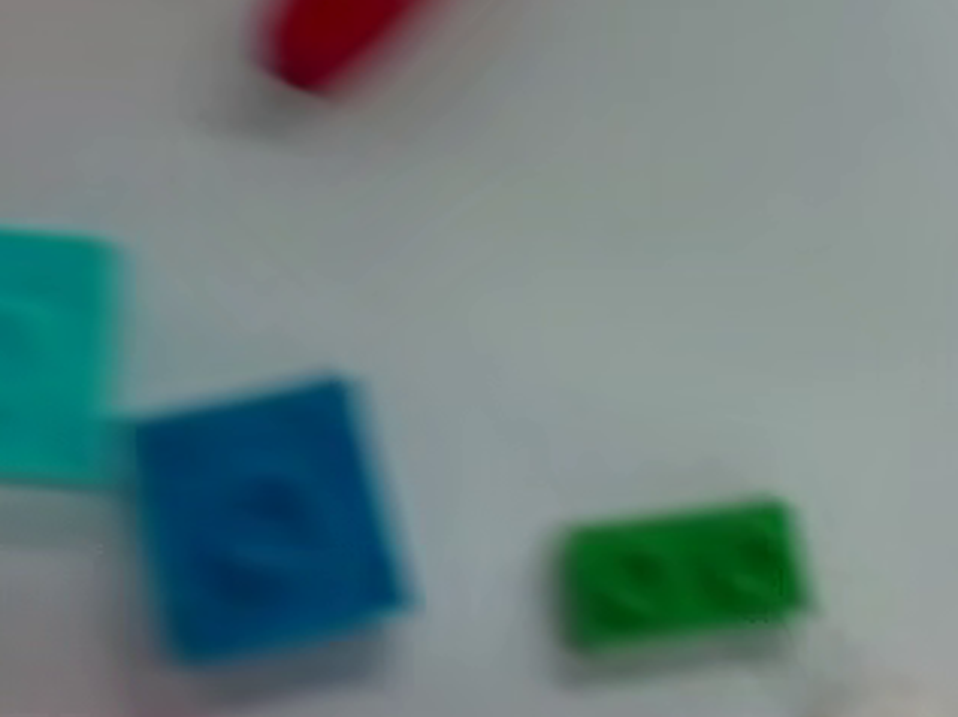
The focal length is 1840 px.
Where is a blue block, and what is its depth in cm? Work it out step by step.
Location: (270, 558)
Edge pixels: (233, 402), (294, 646)
Size in pixels = √((294 − 233)² + (646 − 402)²) = 252 px
Actual size ≈ 3.2 cm
Distance from the camera = focal length × actual size ÷ size in pixels = 1840 × 3.2 ÷ 252 = 23.4 cm
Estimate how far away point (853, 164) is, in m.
0.267
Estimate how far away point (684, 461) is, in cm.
25.2
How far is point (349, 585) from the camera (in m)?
0.233
